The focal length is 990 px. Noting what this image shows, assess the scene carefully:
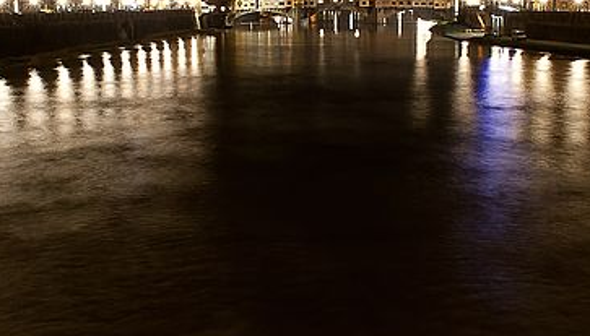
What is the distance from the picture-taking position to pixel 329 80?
5296 centimetres

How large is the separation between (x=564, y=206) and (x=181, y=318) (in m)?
9.45

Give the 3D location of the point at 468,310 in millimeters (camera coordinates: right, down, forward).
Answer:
(2063, 1691, 11909)

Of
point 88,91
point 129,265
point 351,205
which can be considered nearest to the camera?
point 129,265

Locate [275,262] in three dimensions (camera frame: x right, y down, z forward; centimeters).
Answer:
(-28, 135, 1435)

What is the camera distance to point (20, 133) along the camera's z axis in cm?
2956

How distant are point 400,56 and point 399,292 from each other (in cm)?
6696

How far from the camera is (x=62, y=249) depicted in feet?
49.4

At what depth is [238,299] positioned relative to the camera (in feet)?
40.7

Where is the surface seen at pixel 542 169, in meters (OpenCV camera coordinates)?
(5.73, 0.03, 23.10)

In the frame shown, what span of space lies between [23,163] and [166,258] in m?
10.6

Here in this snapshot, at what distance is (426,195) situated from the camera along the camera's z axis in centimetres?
1985

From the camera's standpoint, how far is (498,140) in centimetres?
2856

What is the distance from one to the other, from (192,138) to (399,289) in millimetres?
16902

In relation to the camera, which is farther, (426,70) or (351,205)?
(426,70)

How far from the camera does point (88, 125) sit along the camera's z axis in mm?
31989

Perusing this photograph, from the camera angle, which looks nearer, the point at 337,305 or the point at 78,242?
the point at 337,305

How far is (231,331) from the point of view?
36.3ft

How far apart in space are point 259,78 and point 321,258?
40.2m

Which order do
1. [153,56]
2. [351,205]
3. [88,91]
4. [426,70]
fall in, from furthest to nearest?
[153,56] → [426,70] → [88,91] → [351,205]

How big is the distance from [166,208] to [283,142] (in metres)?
10.0

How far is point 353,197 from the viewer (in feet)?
64.1

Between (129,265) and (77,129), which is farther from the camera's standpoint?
(77,129)
